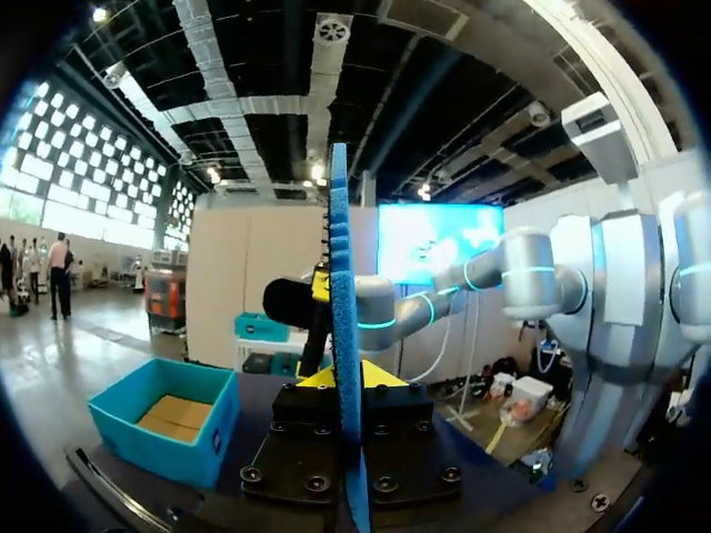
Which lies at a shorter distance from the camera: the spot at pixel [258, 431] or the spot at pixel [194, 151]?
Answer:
Between the spot at pixel [194, 151] and the spot at pixel [258, 431], the nearer to the camera turns out to be the spot at pixel [258, 431].
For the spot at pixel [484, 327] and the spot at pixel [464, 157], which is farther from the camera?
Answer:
Between the spot at pixel [464, 157] and the spot at pixel [484, 327], the one that lies farther from the camera is the spot at pixel [464, 157].
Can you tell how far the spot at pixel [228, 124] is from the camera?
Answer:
The camera is separated from the spot at pixel [228, 124] by 12.8 feet.
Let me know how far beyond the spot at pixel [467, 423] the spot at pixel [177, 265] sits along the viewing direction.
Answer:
In this image, the spot at pixel [177, 265] is behind the spot at pixel [467, 423] by roughly 5.5 feet.
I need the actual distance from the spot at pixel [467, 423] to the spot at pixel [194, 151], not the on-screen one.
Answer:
The distance separating the spot at pixel [467, 423] and the spot at pixel [194, 151] is roughly 25.8 feet.
